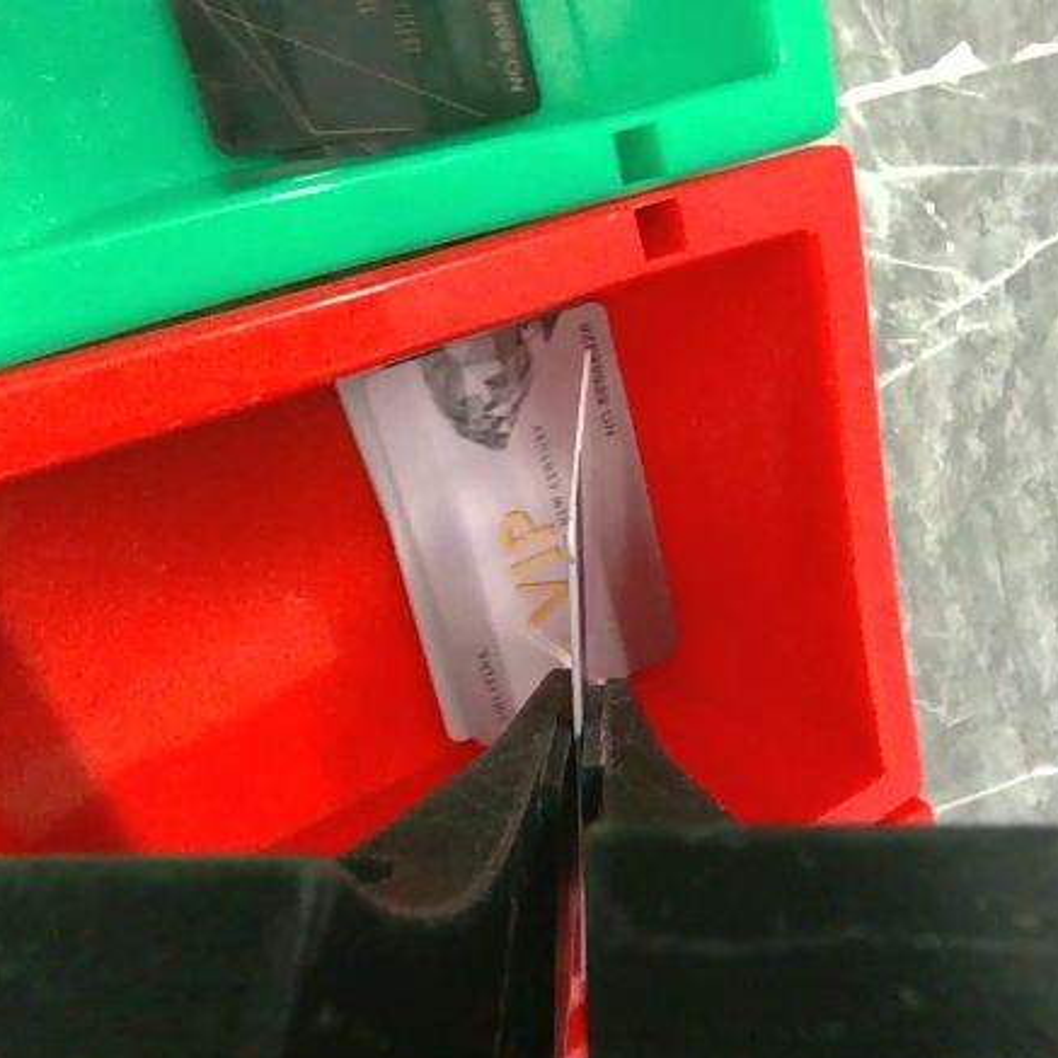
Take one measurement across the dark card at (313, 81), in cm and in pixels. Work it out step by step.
Actual span ≈ 6.1 cm
Edge pixels: (194, 81), (533, 81)
Span in the image = 533 - 194 = 339 px
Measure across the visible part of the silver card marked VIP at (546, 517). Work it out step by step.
Actual span ≈ 5.6 cm
Edge pixels: (401, 564), (645, 486)
Span in the image = √((645 - 401)² + (564 - 486)²) = 256 px
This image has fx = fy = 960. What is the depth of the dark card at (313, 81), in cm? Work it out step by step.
Distance = focal length × actual span / span in the image = 960 × 6.1 / 339 = 17.3 cm
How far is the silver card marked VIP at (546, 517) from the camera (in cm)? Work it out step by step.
Distance = focal length × actual span / span in the image = 960 × 5.6 / 256 = 21.0 cm
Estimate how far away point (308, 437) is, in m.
0.184
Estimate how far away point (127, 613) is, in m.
0.176
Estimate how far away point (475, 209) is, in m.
0.114
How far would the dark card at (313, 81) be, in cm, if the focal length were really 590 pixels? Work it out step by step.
Distance = focal length × actual span / span in the image = 590 × 6.1 / 339 = 10.6 cm
